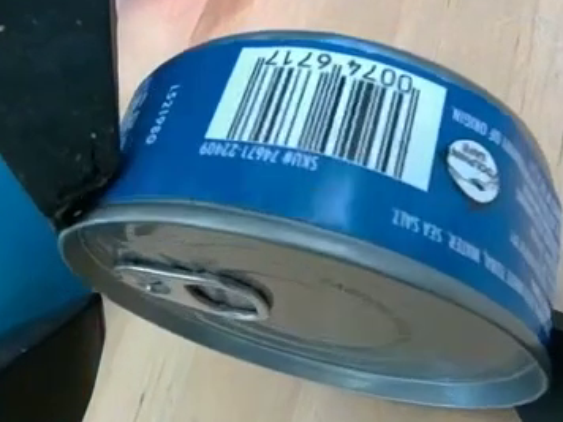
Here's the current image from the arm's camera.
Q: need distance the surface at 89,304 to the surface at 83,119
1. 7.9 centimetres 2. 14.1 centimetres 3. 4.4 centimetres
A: 3
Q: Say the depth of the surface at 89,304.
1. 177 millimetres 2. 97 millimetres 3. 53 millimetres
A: 2
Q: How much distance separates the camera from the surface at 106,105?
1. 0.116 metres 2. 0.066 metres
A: 2
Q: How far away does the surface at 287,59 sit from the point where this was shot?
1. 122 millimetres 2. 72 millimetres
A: 2
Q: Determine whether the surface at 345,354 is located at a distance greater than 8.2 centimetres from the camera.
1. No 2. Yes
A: 2
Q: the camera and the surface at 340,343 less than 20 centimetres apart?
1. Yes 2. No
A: 1
